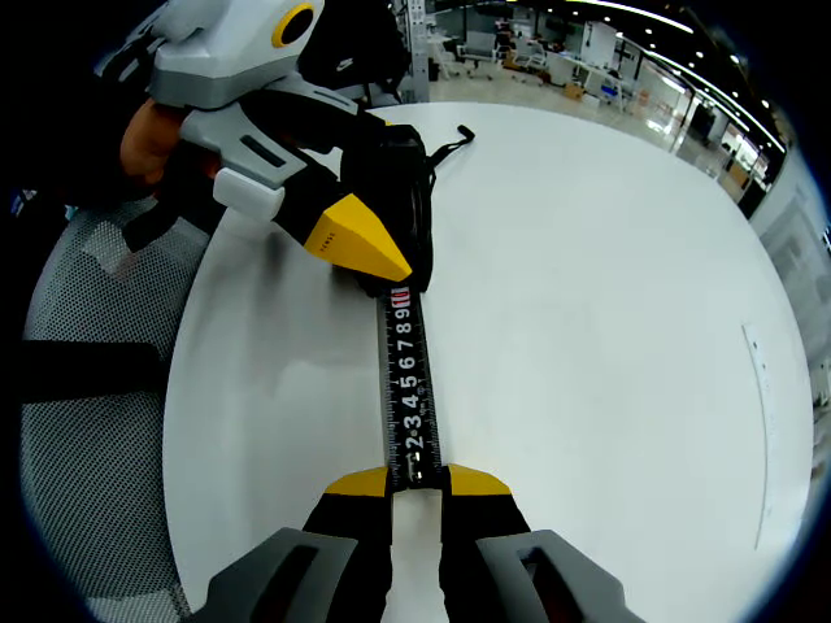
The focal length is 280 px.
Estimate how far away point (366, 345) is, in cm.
15.7
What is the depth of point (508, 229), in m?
0.189
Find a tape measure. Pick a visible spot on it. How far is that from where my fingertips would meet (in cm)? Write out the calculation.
Where the fingertips would meet: at (426, 456), depth: about 12.5 cm
Tape measure: at (413, 454), depth: about 11.0 cm
Ahead = object depth - fingertip depth = 11.0 - 12.5 = -1.5 cm
Right of the fingertips: about -0.6 cm
Down from the fingertips: about -0.9 cm
Straight-line distance = sqrt(ahead^2 + right^2 + down^2) = sqrt((-1.5)^2 + (-0.6)^2 + (-0.9)^2) = 1.8 cm
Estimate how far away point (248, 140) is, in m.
0.092
